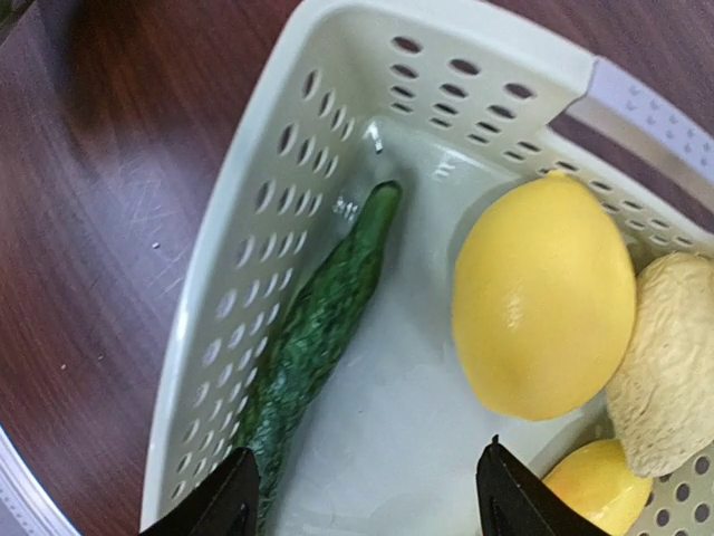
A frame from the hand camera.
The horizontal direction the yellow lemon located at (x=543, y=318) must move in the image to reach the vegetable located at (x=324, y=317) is left.
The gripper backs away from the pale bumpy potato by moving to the left.
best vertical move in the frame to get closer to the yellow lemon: up
